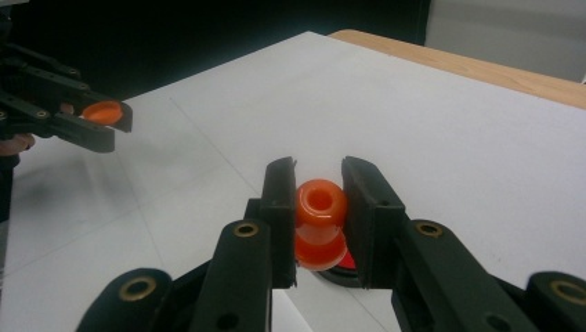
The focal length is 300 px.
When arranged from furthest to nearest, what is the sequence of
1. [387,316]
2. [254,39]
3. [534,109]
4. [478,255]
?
[254,39]
[534,109]
[478,255]
[387,316]

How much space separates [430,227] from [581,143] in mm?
288

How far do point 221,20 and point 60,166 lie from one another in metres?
0.396

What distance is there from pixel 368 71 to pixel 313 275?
0.308 metres

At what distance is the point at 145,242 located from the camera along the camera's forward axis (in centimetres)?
24.0

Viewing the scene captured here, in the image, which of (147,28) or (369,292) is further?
(147,28)

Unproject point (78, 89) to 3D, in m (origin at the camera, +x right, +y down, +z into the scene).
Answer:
(-0.176, -0.063, 0.245)

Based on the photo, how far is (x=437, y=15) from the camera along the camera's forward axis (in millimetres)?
1447

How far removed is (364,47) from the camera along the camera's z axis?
1.566ft

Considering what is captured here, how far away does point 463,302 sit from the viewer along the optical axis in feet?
0.159

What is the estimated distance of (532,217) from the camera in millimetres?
209

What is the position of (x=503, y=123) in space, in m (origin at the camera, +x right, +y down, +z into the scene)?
(0.207, -0.041, 0.292)

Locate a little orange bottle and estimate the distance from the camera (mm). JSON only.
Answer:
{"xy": [319, 222], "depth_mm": 91}

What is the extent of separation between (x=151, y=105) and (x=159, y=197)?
0.652 feet

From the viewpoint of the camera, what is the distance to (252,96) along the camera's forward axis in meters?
0.403

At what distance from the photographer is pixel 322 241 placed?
9.5cm

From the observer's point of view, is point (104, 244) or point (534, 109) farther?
point (534, 109)

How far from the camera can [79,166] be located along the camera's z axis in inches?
13.07
